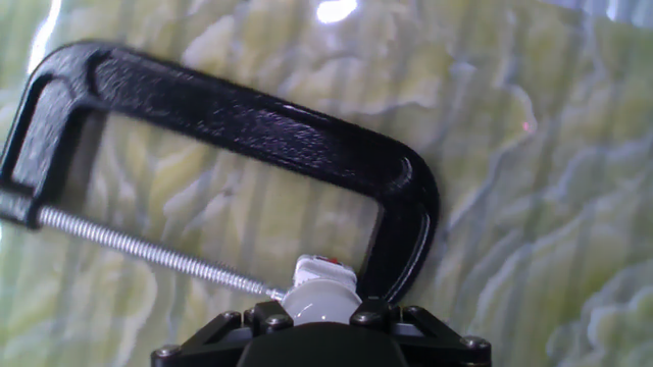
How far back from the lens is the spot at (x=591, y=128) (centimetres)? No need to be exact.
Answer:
Somewhere near 34 cm.
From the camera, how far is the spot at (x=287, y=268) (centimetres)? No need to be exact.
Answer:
Approximately 33 cm.
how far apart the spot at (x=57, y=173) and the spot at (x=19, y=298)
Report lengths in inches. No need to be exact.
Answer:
I'd say 4 in.
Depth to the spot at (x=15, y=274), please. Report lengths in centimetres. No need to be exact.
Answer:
It's 33 cm away.
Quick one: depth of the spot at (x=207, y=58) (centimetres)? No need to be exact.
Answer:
About 33 cm.
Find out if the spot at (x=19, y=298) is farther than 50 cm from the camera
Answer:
nope
